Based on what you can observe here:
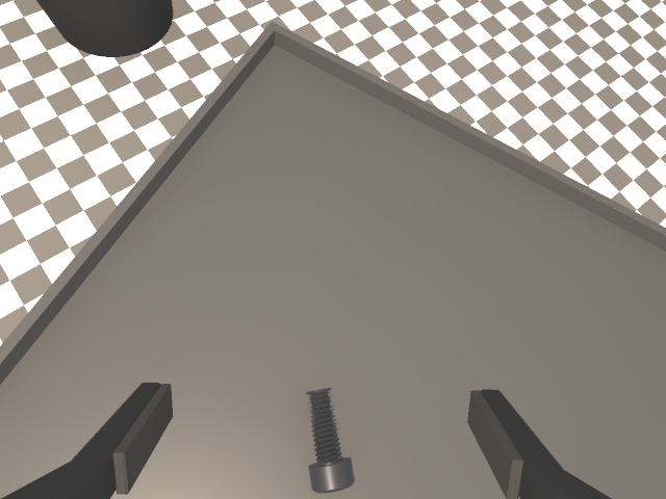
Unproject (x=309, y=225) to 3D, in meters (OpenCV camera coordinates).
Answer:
(-0.008, -0.009, 0.152)

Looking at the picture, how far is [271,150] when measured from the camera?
0.161 metres

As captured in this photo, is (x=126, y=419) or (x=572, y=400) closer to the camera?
(x=126, y=419)

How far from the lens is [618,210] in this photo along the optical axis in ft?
0.530

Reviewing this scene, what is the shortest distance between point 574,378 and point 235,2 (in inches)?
7.89

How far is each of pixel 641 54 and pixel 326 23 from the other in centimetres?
15.3

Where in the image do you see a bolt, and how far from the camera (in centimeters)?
[327, 444], 12.1 centimeters

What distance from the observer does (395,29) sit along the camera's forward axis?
0.194m

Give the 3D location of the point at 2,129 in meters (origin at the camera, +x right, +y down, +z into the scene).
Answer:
(-0.119, -0.043, 0.155)

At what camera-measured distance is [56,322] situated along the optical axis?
0.132 m

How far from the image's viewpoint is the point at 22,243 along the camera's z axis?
0.143 meters

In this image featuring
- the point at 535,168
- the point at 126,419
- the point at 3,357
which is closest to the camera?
the point at 126,419

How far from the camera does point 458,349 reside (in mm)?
144

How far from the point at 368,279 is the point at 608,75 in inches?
6.16

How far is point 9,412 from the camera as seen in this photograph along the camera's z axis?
0.401 ft

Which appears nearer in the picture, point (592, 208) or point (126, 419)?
point (126, 419)

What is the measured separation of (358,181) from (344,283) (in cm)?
4.0

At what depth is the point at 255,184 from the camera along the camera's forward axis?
155mm
